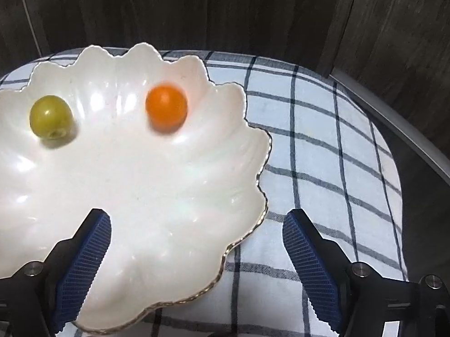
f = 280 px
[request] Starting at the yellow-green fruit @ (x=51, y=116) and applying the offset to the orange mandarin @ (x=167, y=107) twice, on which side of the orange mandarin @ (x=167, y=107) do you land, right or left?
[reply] Right
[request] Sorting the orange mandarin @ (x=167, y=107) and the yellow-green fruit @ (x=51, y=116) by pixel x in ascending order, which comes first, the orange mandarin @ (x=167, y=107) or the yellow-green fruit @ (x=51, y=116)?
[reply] The yellow-green fruit
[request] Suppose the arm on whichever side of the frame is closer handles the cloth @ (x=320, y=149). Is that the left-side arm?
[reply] No
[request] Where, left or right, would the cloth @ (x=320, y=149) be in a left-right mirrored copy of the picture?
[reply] Left
